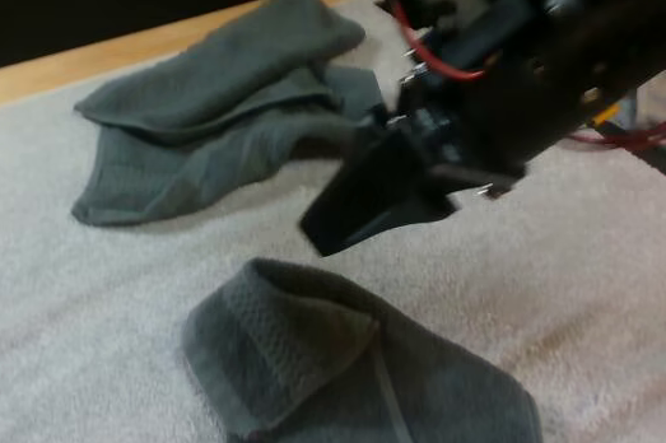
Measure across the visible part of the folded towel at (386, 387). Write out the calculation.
True size ≈ 18.7 cm
Endpoints: (203, 387), (522, 387)
Size in pixels = 522 - 203 = 319 px
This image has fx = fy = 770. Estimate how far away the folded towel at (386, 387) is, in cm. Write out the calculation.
Distance from the camera = focal length × true size / size in pixels = 770 × 18.7 / 319 = 45.1 cm
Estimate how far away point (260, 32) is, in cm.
63.5
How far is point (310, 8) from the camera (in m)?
0.682
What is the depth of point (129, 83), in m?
0.583
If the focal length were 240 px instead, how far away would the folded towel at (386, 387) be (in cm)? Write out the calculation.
Distance from the camera = focal length × true size / size in pixels = 240 × 18.7 / 319 = 14.1 cm
